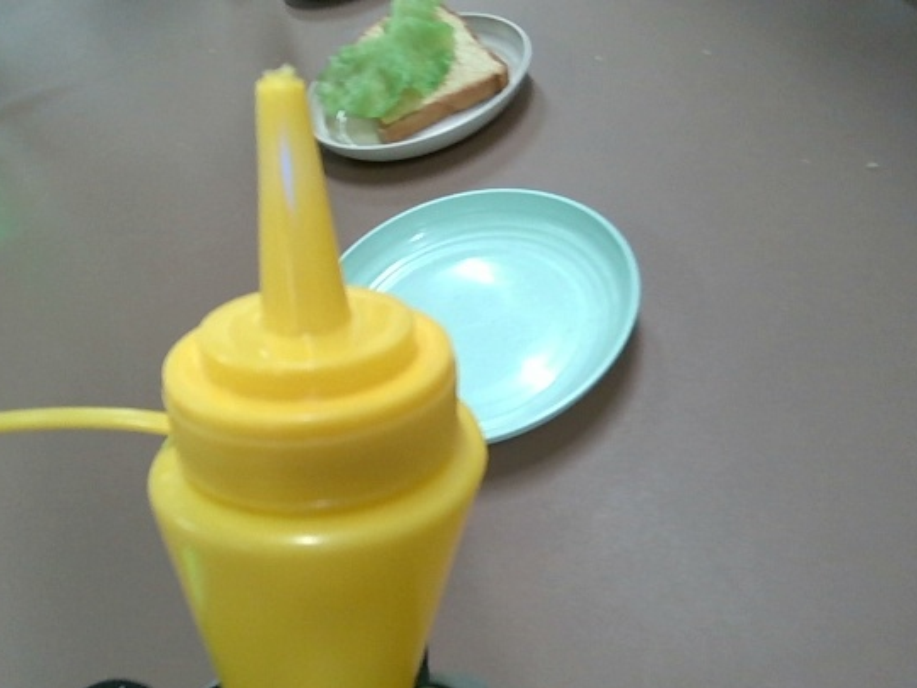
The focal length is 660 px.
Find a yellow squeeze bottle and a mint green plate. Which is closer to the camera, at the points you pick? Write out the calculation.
Yellow squeeze bottle: at (316, 474), depth ≈ 6.9 cm
Mint green plate: at (523, 272), depth ≈ 40.7 cm
Compare the depths: 6.9 < 40.7
Closer: yellow squeeze bottle
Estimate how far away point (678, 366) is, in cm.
34.7
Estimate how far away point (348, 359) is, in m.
0.069
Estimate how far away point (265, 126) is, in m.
0.069
